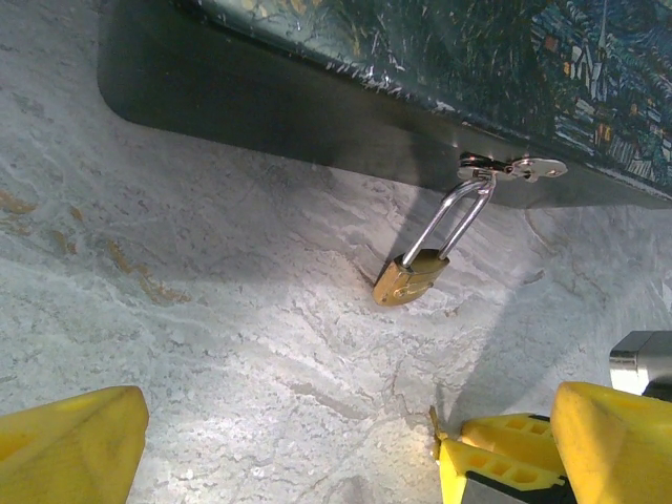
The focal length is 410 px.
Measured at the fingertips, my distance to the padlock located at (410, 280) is 93 mm.
